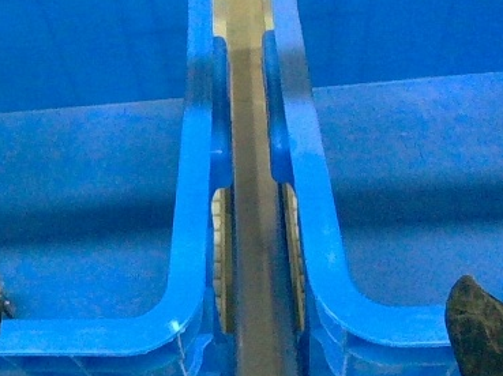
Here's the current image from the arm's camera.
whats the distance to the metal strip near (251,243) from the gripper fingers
305 mm

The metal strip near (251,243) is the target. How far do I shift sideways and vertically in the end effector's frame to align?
44 mm right; 174 mm down

